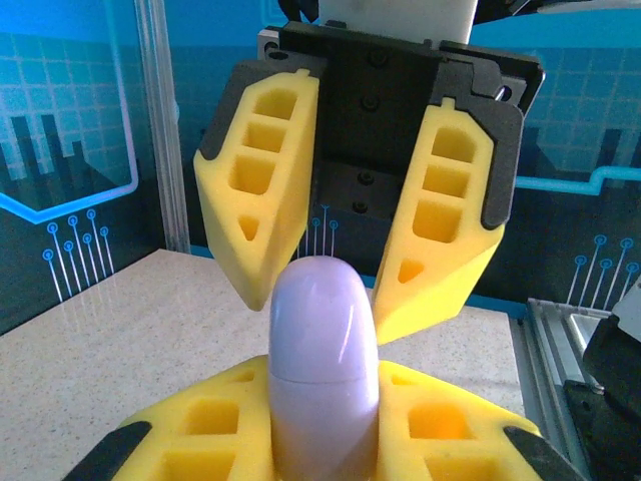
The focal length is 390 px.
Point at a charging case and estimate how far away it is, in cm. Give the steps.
Pixel: (321, 332)
Edges: (268, 368), (378, 368)
Size in pixels = 378 - 268 = 110 px
True size ≈ 1.9 cm
Distance from the camera = focal length * true size / size in pixels = 390 * 1.9 / 110 = 6.7 cm
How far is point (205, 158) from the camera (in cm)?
10.0
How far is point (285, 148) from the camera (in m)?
0.10
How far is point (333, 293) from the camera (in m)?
0.07
